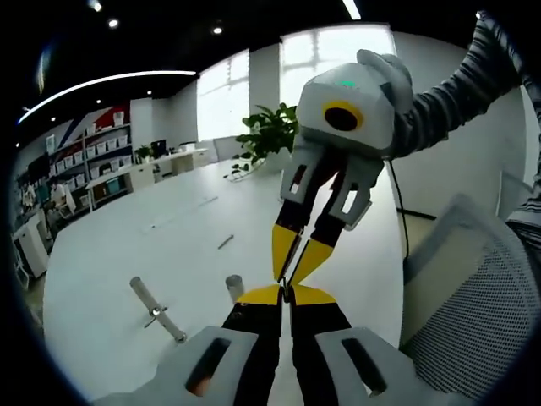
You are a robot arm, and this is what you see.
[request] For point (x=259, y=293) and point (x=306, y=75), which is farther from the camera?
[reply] point (x=306, y=75)
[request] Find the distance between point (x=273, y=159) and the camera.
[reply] about 86.2 centimetres
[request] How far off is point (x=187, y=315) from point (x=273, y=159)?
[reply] about 78.2 centimetres
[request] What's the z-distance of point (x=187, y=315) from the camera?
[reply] about 18.7 centimetres
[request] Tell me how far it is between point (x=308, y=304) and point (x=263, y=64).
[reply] about 340.1 centimetres
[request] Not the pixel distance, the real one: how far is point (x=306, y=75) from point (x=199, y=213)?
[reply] about 274.3 centimetres
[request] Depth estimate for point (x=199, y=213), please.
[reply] about 48.3 centimetres
